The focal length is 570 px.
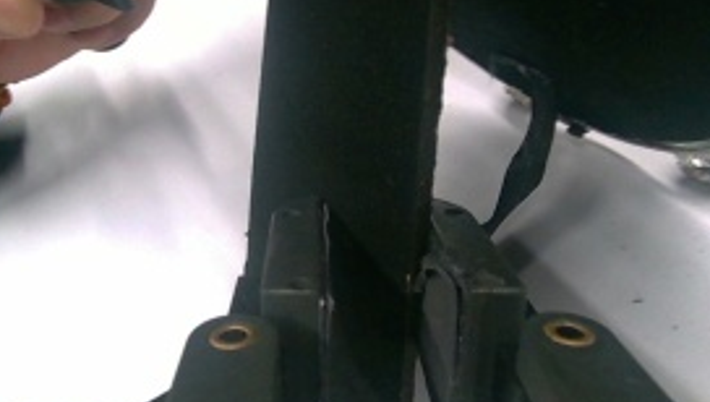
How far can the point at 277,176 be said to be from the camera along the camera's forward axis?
0.371ft

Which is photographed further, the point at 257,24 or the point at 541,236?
the point at 257,24

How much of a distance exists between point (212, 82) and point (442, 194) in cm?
13.1

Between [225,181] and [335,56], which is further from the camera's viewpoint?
[225,181]

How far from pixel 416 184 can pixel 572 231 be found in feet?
0.287

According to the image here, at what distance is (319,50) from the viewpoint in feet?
0.304

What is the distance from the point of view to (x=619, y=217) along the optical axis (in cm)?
15.3

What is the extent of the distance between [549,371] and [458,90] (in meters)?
0.149

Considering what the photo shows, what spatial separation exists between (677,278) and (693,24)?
0.071 metres

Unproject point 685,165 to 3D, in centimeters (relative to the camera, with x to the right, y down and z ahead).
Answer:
(8.6, -0.9, 15.3)

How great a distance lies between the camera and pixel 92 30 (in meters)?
0.194

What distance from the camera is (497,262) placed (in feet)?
0.255

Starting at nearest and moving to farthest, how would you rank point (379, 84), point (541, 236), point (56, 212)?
point (379, 84)
point (541, 236)
point (56, 212)

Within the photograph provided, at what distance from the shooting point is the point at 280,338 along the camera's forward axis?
7.3 cm

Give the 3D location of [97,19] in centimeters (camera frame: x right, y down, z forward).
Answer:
(-8.6, -6.1, 18.5)

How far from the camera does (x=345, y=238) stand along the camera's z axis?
0.097 meters

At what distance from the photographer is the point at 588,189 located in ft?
0.527
